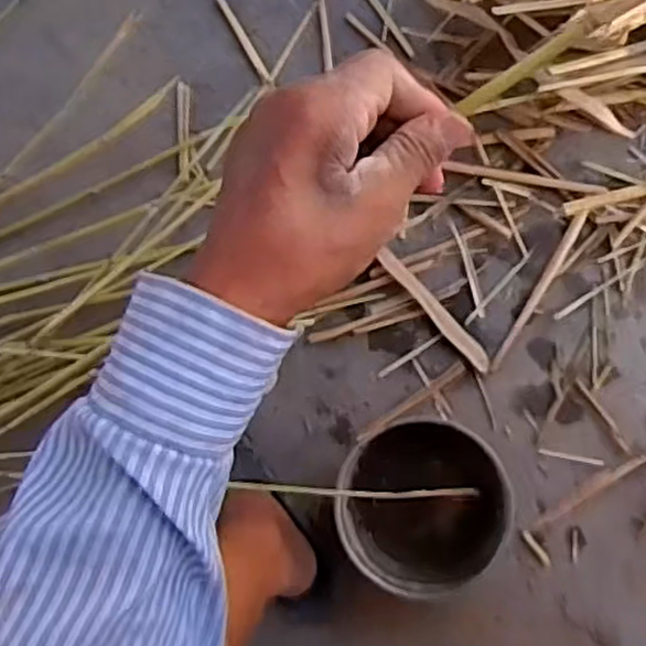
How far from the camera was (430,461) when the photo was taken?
770 millimetres

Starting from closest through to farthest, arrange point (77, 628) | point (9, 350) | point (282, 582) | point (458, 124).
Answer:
point (77, 628) < point (458, 124) < point (282, 582) < point (9, 350)

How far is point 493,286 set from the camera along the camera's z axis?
80.0 centimetres

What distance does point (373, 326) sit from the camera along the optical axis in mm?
823

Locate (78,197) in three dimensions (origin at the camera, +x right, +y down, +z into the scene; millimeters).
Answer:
(-267, -137, 876)

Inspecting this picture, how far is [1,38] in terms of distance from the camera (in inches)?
35.63

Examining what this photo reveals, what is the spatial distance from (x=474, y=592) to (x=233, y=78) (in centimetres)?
59.2

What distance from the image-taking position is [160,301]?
0.30m

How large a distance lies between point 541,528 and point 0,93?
759 mm

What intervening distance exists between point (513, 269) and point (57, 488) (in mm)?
589

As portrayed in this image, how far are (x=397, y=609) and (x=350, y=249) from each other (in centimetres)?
59.3

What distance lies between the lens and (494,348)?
0.80 m

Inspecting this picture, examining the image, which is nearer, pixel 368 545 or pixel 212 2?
pixel 368 545

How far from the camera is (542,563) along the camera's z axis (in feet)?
2.57

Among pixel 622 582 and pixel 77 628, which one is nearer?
pixel 77 628

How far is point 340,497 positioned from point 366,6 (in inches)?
19.95

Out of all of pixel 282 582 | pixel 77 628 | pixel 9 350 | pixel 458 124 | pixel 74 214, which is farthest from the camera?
pixel 74 214

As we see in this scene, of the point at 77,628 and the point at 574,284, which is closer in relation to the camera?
the point at 77,628

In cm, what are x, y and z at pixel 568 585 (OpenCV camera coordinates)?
(24.1, 25.8, 77.6)

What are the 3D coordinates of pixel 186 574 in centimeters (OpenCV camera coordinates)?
(-5.4, 10.1, 32.4)

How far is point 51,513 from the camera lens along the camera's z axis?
0.30m

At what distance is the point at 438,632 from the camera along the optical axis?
80.2 cm

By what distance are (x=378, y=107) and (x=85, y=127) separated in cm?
62.2
